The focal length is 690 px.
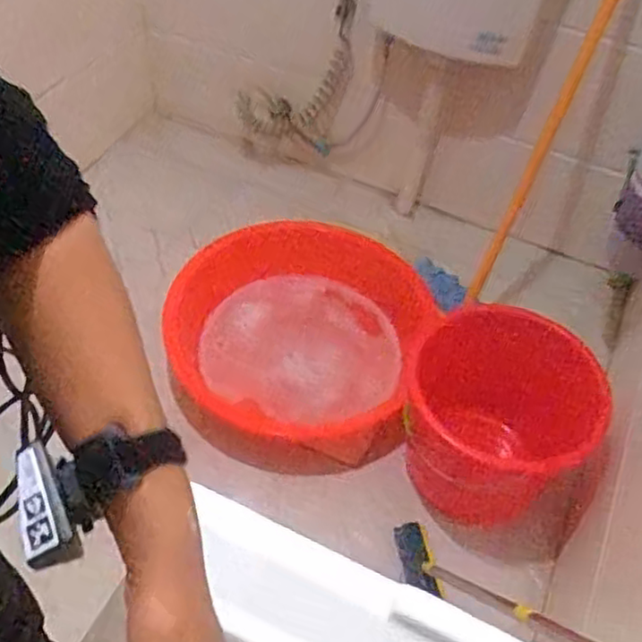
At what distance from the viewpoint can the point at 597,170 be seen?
1.706 metres

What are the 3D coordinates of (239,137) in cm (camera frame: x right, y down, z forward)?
(-24.5, -55.1, 205.8)

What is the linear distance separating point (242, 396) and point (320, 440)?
24.0cm

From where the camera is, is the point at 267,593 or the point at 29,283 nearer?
the point at 29,283

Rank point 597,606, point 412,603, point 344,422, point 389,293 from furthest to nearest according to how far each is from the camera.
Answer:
point 389,293 > point 344,422 > point 597,606 > point 412,603

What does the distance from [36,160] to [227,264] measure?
4.367 feet

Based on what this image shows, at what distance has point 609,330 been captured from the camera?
1.718m

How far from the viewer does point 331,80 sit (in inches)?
68.76

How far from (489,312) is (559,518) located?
425 millimetres

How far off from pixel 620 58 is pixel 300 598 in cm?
140.5

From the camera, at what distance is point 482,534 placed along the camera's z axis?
1.326 metres

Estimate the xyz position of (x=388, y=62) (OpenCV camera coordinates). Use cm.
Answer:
(15.5, -59.8, 159.8)

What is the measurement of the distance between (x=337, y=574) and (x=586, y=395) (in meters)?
0.933

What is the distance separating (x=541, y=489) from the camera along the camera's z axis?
4.373ft

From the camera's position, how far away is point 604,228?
1.489 m

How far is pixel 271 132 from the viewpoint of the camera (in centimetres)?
199.8

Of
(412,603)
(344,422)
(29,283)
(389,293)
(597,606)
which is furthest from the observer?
(389,293)

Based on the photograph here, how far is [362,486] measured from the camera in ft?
4.639

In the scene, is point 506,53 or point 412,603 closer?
point 412,603

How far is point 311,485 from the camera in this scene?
1.453 meters

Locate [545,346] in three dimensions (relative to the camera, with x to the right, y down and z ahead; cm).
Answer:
(43.5, 5.0, 134.1)

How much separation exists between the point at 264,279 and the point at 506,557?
853 millimetres

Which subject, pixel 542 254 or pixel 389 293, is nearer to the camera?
pixel 389 293
